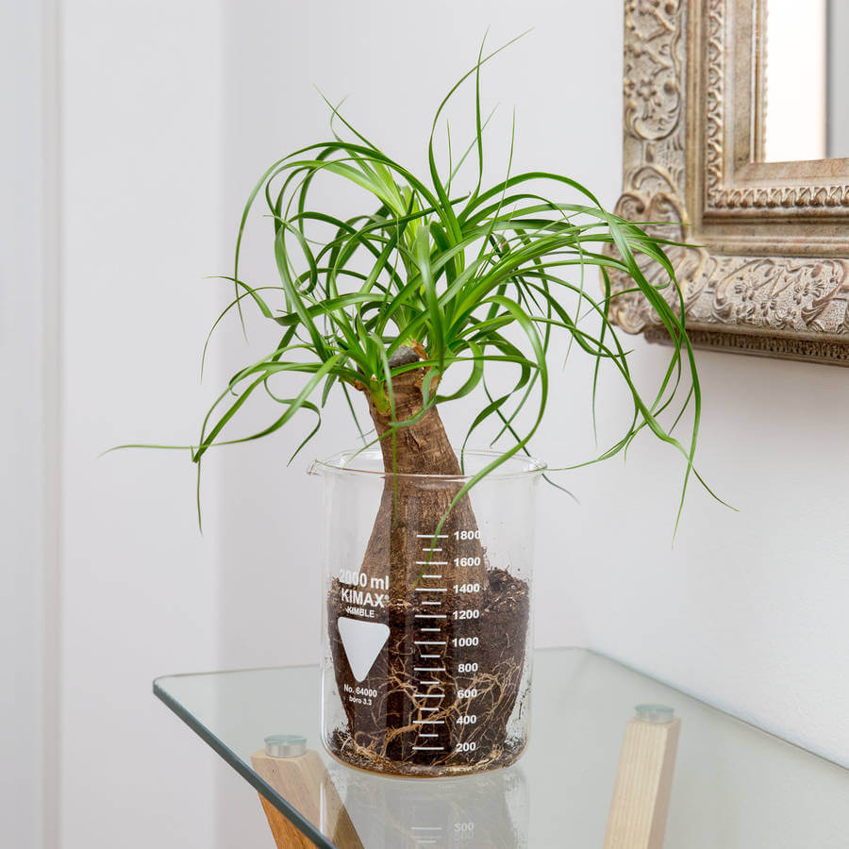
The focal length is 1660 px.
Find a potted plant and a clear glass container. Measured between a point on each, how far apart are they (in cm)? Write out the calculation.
Potted plant: pixel (402, 374), depth: about 99.7 cm
Clear glass container: pixel (426, 616), depth: about 98.1 cm
Gap across the image: about 14.4 cm
Depth gap = 99.7 - 98.1 = 1.6 cm
Total distance = sqrt(gap across the image^2 + depth gap^2) = sqrt(14.4^2 + 1.6^2) = 14.5 cm
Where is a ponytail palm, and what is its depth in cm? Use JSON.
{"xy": [445, 300], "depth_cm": 94.8}
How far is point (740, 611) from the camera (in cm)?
115.3
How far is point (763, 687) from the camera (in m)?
1.135
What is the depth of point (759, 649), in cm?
113.6
